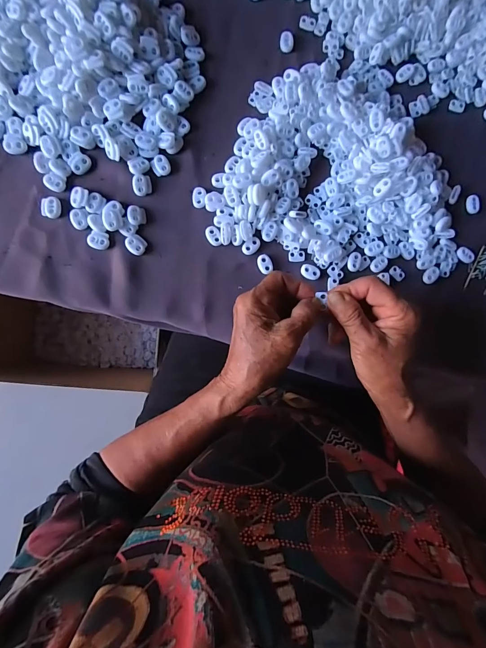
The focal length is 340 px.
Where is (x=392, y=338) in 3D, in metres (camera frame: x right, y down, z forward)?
(0.124, 0.012, 0.280)

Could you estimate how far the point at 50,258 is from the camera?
356 millimetres

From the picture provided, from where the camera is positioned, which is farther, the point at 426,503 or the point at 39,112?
the point at 39,112

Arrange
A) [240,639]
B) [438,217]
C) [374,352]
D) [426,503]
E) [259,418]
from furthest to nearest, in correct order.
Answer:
[438,217]
[259,418]
[374,352]
[426,503]
[240,639]

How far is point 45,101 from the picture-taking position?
1.138 feet

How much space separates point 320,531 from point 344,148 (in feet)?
1.23

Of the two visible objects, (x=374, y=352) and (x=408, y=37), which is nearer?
(x=374, y=352)

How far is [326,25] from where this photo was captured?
393mm

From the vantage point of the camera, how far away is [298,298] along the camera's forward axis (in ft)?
0.99

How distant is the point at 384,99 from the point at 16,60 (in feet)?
1.31

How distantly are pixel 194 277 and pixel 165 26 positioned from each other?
0.27 metres

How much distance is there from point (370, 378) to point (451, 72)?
1.320 ft

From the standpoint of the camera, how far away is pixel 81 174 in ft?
1.18

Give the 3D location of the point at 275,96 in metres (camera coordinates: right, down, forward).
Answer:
(0.037, -0.257, 0.380)

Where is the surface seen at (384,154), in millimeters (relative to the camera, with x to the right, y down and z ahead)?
(156, -186, 369)

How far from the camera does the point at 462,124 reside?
1.359ft

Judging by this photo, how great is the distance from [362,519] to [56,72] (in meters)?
0.48

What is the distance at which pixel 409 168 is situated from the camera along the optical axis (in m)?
0.38

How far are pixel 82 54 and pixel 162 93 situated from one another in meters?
0.08

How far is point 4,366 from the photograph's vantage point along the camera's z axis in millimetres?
733

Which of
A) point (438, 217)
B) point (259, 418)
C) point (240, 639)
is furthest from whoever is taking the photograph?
point (438, 217)

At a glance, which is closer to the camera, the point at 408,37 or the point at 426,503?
the point at 426,503

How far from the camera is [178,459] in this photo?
29.5cm
